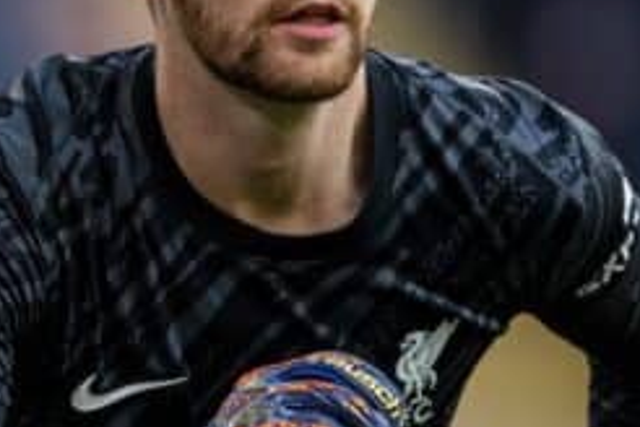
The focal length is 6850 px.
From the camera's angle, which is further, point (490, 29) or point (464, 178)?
point (490, 29)

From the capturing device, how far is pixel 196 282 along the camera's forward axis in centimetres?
987

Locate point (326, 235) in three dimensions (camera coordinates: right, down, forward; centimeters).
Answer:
(1, 3, 998)

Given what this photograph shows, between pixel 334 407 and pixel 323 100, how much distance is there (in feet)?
4.44

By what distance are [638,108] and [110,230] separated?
984 cm

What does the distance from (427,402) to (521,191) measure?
34 centimetres

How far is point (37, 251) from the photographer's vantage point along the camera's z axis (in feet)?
31.6

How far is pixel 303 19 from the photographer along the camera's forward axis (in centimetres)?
959

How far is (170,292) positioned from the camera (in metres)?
9.84

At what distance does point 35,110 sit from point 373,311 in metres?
0.57

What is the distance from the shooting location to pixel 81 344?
32.0 feet

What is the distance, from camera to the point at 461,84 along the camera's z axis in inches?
409

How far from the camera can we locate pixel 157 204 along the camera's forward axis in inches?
389

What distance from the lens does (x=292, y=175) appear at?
9962mm

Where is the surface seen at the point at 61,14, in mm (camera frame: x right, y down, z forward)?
(-784, -602, 20735)

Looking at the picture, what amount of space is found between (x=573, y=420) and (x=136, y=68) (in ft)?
36.7

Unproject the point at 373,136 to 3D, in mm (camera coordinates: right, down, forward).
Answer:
(79, -113, 10120)

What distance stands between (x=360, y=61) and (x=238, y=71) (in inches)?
7.9

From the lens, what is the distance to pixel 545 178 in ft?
33.5

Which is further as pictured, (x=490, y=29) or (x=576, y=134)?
(x=490, y=29)

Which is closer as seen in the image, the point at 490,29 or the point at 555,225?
the point at 555,225
